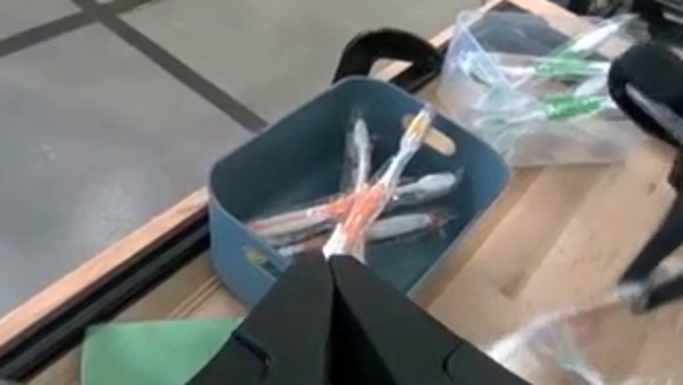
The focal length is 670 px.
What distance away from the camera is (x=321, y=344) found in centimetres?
7.5

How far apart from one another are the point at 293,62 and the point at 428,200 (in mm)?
1756

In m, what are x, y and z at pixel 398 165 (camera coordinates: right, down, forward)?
(0.039, -0.019, 0.490)

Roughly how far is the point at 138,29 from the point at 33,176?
2.442 ft

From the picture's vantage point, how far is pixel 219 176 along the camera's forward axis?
414 millimetres

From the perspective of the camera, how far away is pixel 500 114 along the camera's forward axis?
627mm

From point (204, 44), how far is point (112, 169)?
26.45 inches

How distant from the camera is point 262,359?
0.229 feet

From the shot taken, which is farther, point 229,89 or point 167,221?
point 229,89

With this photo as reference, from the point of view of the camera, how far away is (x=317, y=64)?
87.66 inches

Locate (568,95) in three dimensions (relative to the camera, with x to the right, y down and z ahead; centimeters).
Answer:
(21.1, -9.1, 65.2)

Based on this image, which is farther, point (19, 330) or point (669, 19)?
point (669, 19)

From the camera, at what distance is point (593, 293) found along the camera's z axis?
0.540 m

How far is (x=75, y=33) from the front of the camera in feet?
6.573

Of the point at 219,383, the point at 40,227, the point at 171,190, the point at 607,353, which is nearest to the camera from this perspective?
the point at 219,383

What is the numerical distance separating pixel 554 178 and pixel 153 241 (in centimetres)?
37.9

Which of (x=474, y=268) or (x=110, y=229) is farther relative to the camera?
(x=110, y=229)

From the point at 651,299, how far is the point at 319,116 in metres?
0.254

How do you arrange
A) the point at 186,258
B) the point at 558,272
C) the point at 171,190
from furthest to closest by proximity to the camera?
the point at 171,190 > the point at 558,272 > the point at 186,258

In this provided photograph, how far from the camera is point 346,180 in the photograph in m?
0.508

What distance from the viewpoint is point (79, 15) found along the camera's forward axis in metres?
2.081

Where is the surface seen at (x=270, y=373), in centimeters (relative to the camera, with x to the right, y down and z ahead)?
(-0.7, 1.8, 6.7)

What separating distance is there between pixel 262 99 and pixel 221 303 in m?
1.622
